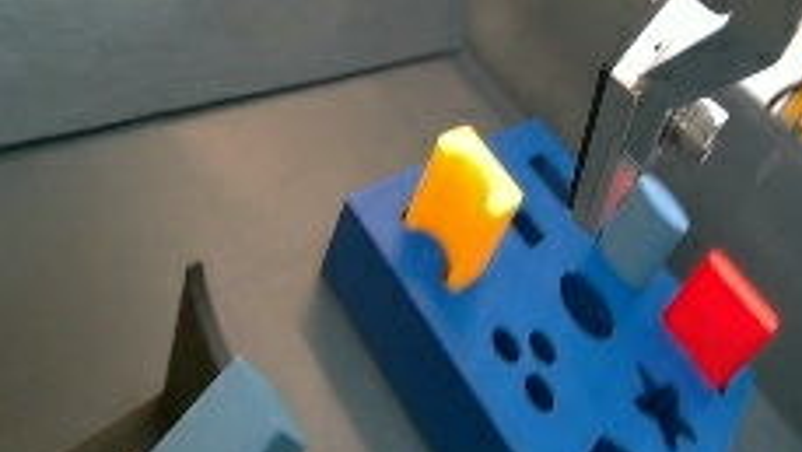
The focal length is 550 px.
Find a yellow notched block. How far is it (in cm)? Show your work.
Location: (464, 201)
Opposite edges: (421, 187), (502, 229)
Apparent span = sqrt((502 - 421)^2 + (229 - 187)^2) = 91 px
True span: about 5.2 cm
Distance from the camera = focal length * true span / apparent span = 550 * 5.2 / 91 = 31.4 cm
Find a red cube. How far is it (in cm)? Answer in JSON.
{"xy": [719, 320], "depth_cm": 36.6}
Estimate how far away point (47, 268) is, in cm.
26.9
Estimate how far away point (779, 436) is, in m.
0.464
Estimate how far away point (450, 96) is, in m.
0.548
